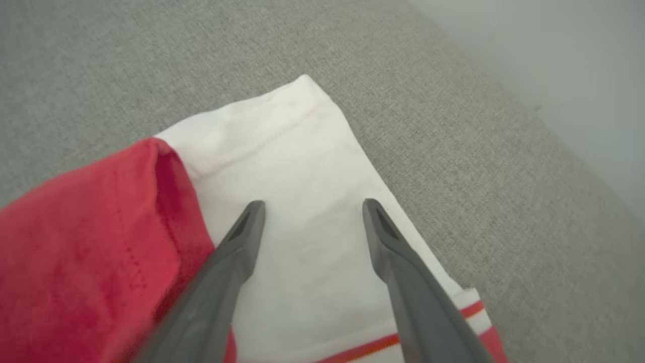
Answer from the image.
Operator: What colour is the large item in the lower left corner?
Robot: Red
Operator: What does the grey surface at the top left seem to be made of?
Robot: It seems to be made of woven fabric.
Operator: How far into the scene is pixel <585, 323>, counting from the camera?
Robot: 10.1 cm.
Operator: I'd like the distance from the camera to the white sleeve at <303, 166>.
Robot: Roughly 11.4 cm.
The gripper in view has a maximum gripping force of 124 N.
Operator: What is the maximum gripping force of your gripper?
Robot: The maximum gripping force is 124 N.
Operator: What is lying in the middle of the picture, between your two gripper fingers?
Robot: It is a piece of white cloth.
